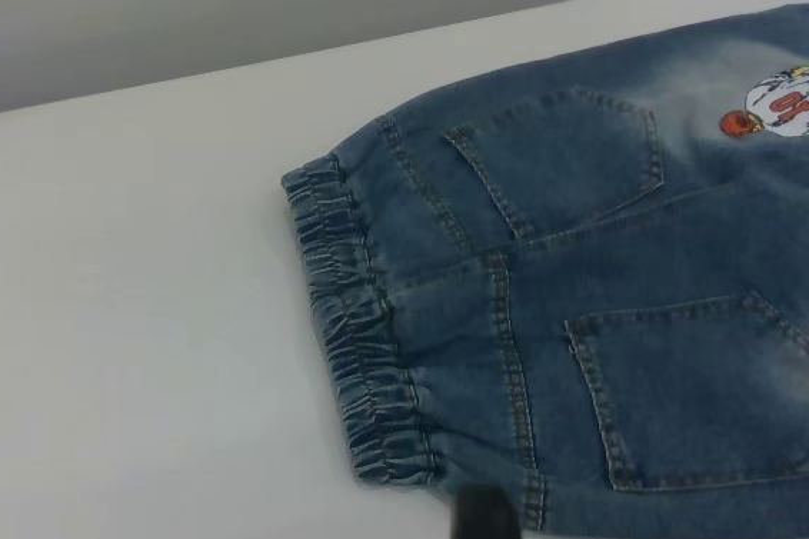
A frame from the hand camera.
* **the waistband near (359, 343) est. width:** 45 mm
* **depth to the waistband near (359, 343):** 519 mm
